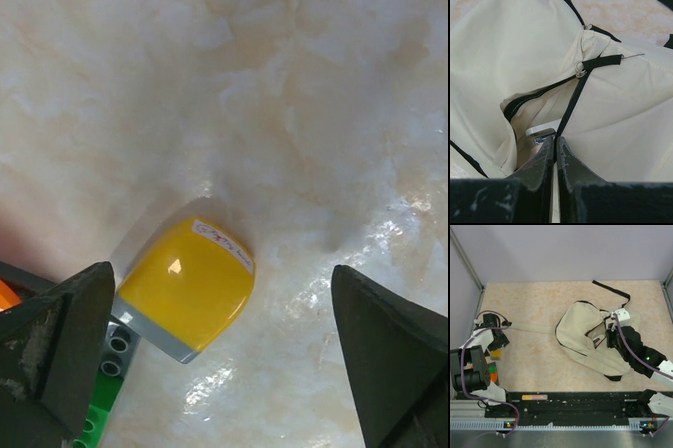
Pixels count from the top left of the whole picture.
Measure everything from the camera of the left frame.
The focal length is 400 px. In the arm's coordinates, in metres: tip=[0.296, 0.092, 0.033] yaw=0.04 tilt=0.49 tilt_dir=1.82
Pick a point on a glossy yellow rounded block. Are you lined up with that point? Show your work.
Glossy yellow rounded block: pixel (188, 285)
Spot straight below the gripper: (219, 276)
Gap right in the picture ≈ -0.012 m
Gap up in the picture ≈ -0.005 m
Picture right, in the arm's axes = (cos(yaw), sin(yaw)) = (cos(0.04), sin(0.04)) = (0.999, 0.040)
Picture up, in the arm's axes = (-sin(yaw), cos(yaw)) = (-0.040, 0.999)
Move = gap right × picture right + gap up × picture up = -0.012 × (0.999, 0.040) + (-0.005) × (-0.040, 0.999) = (-0.012, -0.005) m
Goal = tip + move = (0.296, 0.092) + (-0.012, -0.005) = (0.284, 0.087) m
Length of the move = √((-0.012)² + (-0.005)²) = 0.013 m
Lined up (within 0.02 m)? 0.013 < 0.02, so yes
